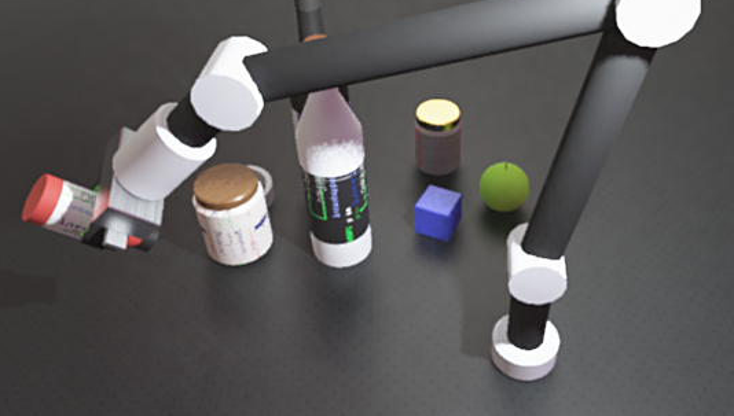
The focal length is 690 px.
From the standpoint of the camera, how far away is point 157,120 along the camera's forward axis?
23.70 inches

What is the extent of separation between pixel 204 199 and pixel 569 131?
46.1cm

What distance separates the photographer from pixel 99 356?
81.3cm

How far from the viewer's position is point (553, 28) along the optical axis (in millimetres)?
477

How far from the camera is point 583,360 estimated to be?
0.757m

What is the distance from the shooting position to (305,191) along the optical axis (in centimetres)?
82.8

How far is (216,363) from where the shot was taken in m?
0.793

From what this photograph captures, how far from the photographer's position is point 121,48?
134.6 cm

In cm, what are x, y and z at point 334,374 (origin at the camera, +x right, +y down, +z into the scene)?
(-3.5, 18.2, 77.0)

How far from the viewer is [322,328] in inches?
32.17

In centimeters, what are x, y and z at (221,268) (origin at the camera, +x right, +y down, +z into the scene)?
(-18.4, 7.7, 90.0)

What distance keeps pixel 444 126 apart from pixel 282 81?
43.5cm

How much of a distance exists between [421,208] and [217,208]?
0.253m

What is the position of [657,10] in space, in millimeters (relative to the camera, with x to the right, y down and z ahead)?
(197, -134, 446)

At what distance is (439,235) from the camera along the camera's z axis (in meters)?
0.906
